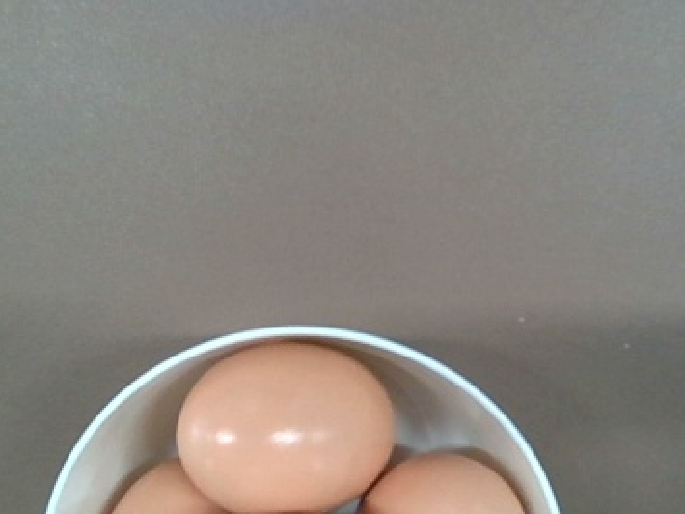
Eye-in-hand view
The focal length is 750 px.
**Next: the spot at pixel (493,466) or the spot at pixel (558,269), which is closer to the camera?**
spot at pixel (493,466)

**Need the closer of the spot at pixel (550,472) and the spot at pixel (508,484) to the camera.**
spot at pixel (508,484)

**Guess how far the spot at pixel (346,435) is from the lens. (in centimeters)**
16

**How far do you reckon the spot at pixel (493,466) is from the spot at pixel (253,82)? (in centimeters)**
11

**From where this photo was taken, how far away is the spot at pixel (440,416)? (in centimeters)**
18

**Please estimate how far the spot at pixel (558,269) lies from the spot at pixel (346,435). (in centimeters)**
8

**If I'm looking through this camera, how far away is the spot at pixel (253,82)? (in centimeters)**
20

